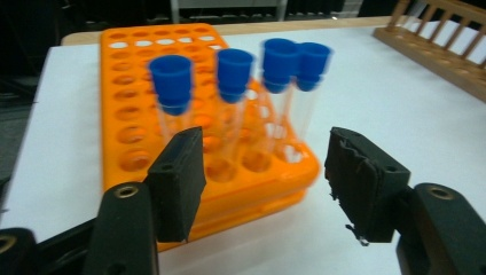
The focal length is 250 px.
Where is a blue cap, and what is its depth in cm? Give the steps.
Position in the image: (171, 67)
Edges: (155, 90), (191, 79)
Size in pixels = √((191 - 155)² + (90 - 79)²) = 38 px
True size ≈ 1.4 cm
Distance = focal length × true size / size in pixels = 250 × 1.4 / 38 = 9.2 cm
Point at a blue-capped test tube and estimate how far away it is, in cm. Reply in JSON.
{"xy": [235, 60], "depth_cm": 10.4}
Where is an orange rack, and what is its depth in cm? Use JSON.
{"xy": [238, 201], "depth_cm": 13.8}
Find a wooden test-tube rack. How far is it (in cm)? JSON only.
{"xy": [464, 72], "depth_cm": 35.3}
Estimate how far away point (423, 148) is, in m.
0.250
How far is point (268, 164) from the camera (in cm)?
15.2
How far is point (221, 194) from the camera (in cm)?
13.4
